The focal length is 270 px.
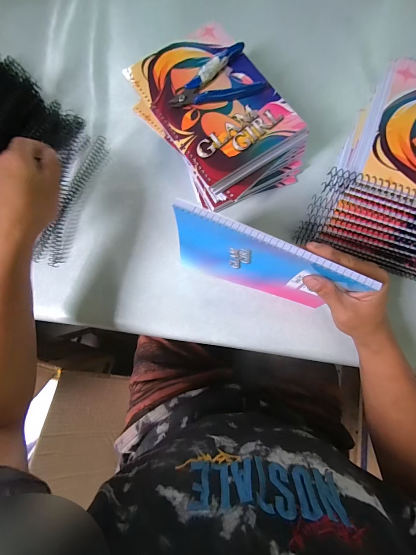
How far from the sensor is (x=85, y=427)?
19.98 inches

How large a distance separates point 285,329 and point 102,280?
267 millimetres

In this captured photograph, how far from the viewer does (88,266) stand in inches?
15.11

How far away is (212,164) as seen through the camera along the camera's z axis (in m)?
0.32

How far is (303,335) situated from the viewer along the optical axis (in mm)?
362

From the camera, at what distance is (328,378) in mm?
447

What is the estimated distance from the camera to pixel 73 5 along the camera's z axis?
1.491 feet

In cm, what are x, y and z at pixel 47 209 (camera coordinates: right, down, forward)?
(-17.8, -7.6, 29.8)

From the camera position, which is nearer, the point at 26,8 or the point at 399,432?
the point at 399,432

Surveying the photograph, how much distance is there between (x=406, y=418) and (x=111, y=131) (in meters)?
0.54

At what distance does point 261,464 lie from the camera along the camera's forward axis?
0.800ft

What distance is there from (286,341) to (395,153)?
0.802 ft

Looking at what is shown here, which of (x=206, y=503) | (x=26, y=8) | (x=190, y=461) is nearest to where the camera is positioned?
(x=206, y=503)

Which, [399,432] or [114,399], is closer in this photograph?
[399,432]

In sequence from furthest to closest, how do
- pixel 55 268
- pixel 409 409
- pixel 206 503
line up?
pixel 55 268
pixel 409 409
pixel 206 503

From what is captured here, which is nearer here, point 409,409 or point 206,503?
point 206,503

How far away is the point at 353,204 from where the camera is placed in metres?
0.29

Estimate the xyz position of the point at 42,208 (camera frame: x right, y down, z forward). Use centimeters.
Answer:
(-18.0, -7.5, 29.0)

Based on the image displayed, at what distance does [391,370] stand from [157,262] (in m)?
0.31

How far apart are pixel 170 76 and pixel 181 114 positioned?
59 mm

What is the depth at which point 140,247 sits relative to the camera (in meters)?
0.39

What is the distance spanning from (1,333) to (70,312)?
0.11 metres

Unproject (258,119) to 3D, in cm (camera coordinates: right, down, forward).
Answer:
(6.2, -19.3, 32.7)
